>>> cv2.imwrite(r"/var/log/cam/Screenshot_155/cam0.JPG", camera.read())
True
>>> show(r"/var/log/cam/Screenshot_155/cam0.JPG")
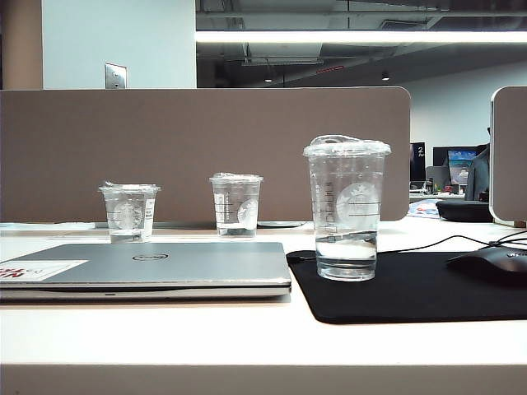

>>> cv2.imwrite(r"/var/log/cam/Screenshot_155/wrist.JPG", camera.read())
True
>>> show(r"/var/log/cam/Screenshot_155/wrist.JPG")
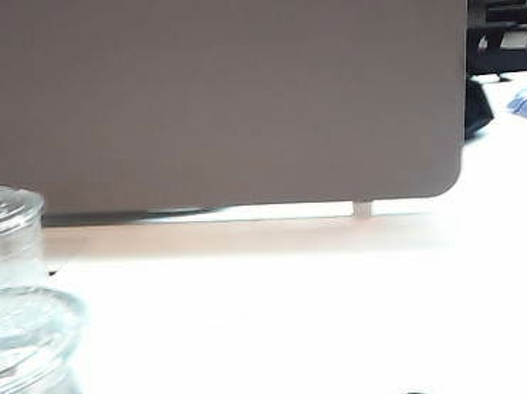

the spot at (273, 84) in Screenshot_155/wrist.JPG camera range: 694 millimeters
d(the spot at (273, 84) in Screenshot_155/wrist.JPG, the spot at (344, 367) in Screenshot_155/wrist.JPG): 333 millimeters
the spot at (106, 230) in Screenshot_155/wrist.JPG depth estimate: 782 millimeters
